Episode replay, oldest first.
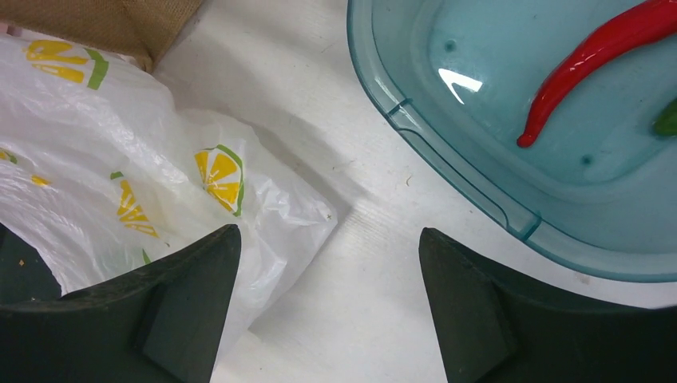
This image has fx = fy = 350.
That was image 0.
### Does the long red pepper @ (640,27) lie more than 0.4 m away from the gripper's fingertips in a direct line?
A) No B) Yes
A

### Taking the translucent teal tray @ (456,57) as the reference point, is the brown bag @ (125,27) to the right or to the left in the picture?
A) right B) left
B

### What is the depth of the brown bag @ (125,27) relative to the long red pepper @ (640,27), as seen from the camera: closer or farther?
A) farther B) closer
A

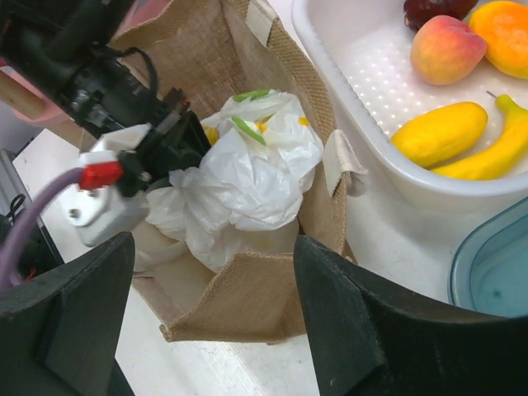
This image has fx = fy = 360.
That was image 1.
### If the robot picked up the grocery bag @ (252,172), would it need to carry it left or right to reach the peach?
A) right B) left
A

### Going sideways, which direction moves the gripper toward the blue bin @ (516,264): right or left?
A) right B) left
A

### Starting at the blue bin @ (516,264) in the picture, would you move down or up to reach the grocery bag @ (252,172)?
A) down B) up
B

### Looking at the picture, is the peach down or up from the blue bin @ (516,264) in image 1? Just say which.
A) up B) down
A

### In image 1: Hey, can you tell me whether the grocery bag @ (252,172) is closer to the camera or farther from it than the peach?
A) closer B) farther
A

